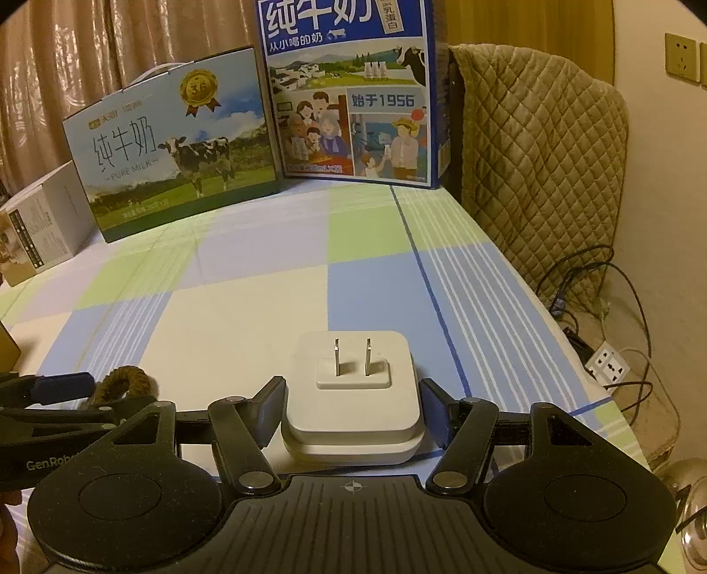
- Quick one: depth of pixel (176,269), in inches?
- 11.9 in
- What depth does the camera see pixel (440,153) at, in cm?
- 35.6 cm
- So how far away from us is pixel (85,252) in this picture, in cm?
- 37.7 cm
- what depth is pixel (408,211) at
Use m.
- 0.340 m
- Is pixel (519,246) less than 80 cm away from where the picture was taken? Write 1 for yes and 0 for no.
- 1
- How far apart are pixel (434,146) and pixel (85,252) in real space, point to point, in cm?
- 51.4 cm
